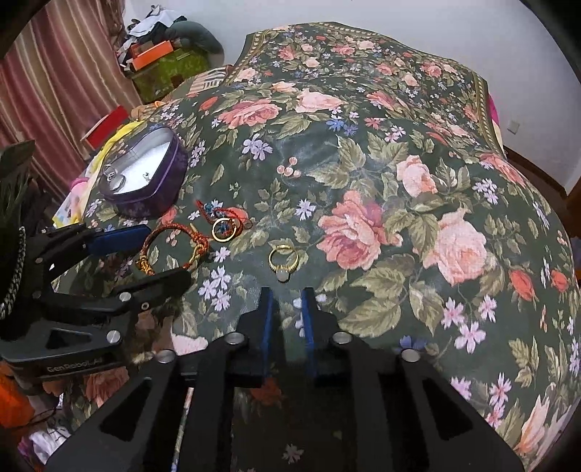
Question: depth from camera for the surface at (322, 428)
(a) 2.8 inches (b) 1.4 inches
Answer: (a)

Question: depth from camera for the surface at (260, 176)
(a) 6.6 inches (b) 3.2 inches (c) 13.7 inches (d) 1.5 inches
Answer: (a)

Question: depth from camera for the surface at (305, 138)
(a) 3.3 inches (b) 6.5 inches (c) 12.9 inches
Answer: (b)

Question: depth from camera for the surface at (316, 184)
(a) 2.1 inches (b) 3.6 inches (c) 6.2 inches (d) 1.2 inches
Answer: (c)

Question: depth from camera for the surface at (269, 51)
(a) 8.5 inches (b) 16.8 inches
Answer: (b)

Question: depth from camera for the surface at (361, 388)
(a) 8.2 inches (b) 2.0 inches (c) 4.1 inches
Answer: (b)

